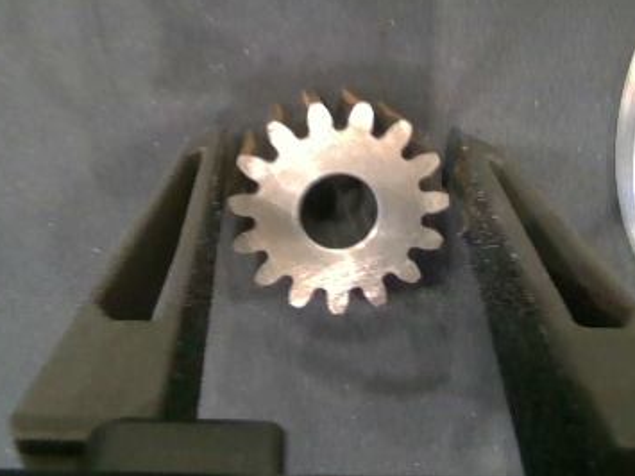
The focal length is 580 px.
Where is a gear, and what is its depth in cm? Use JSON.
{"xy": [349, 158], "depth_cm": 11.1}
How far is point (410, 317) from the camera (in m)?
0.146
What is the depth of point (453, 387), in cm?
15.2
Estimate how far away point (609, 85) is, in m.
0.133
